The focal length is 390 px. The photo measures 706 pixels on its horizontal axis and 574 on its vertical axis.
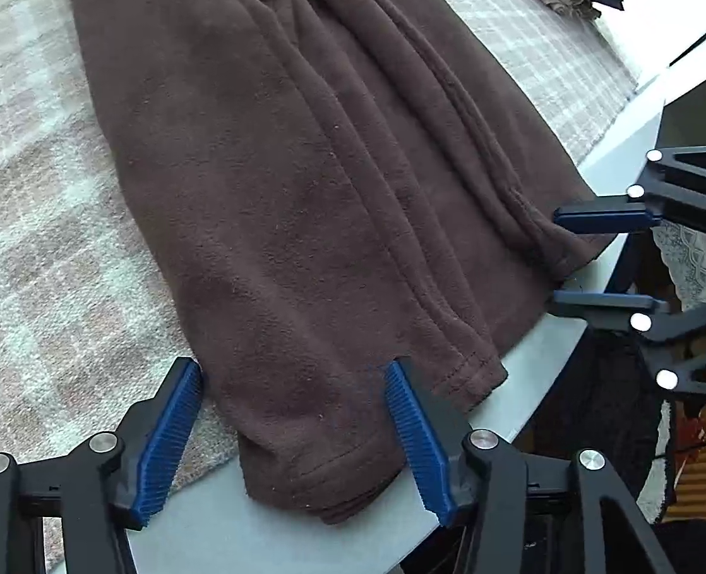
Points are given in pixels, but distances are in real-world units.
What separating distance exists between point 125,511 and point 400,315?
13.2 centimetres

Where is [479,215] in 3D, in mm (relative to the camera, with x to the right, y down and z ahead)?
(75, -40, 218)

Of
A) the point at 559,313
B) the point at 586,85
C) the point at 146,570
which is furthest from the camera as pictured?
the point at 586,85

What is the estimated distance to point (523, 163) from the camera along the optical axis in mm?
232

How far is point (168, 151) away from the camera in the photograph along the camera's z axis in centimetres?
14.3

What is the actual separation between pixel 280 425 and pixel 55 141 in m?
0.179

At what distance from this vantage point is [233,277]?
0.141 meters

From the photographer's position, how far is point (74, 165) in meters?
0.150

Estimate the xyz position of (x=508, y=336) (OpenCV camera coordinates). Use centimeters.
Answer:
(9.0, 2.9, 21.1)

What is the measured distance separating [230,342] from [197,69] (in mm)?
124

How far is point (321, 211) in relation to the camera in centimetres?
16.0

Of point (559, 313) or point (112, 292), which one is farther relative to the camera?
point (559, 313)

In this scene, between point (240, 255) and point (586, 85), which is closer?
point (240, 255)

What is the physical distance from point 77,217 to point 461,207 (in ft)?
0.663

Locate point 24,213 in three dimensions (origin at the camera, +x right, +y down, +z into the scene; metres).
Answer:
(-0.156, -0.033, 0.135)

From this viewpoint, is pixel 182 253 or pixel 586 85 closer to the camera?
pixel 182 253

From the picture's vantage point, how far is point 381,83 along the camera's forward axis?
212 millimetres

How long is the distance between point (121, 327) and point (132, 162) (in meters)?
0.072

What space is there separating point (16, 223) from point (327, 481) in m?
0.184

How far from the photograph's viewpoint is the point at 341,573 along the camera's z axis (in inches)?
6.13

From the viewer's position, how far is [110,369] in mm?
139

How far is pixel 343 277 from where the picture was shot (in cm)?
16.3

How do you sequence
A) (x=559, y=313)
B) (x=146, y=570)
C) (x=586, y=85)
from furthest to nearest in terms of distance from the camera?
(x=586, y=85)
(x=559, y=313)
(x=146, y=570)
